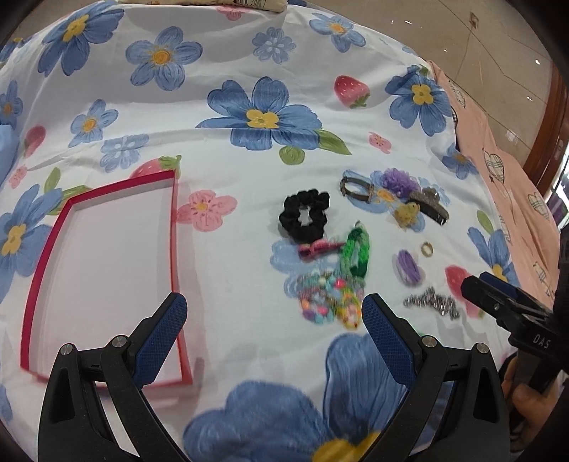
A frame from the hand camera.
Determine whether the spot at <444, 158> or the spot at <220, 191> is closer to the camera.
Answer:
the spot at <220, 191>
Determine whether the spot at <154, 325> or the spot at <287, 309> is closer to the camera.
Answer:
the spot at <154, 325>
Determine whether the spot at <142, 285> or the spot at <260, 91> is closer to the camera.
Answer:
the spot at <142, 285>
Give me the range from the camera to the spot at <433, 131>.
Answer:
approximately 48.5 centimeters
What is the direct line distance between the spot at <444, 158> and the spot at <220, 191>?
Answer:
approximately 61.3 centimeters
